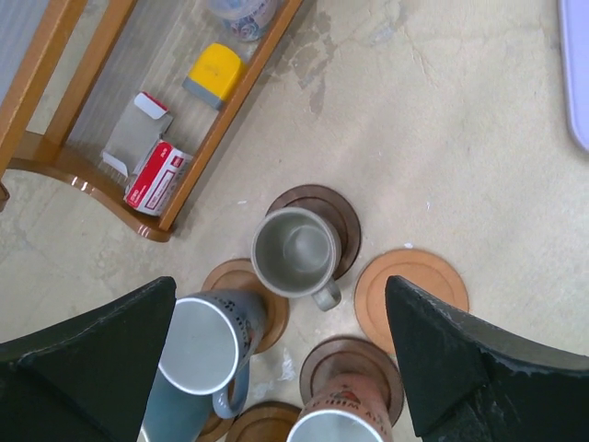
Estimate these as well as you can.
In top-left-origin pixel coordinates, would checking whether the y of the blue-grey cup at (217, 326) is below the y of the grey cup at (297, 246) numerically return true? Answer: no
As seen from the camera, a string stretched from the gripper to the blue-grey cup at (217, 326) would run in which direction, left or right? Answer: left
